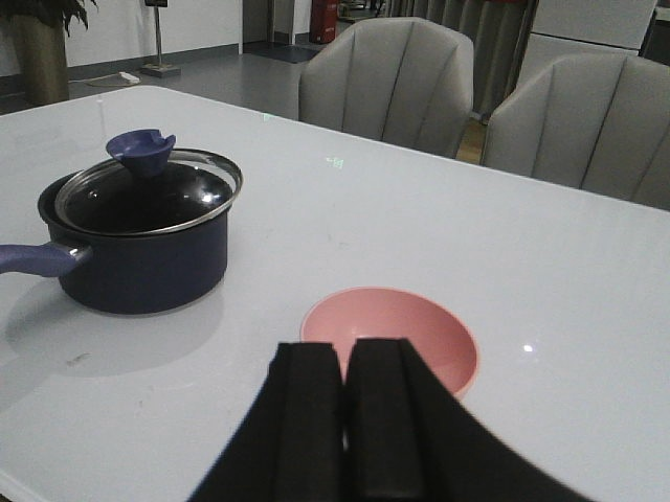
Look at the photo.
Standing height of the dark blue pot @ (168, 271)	0.084 metres
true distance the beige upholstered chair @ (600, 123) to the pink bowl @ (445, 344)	1.018 metres
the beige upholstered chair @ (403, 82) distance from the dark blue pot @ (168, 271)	1.112 metres
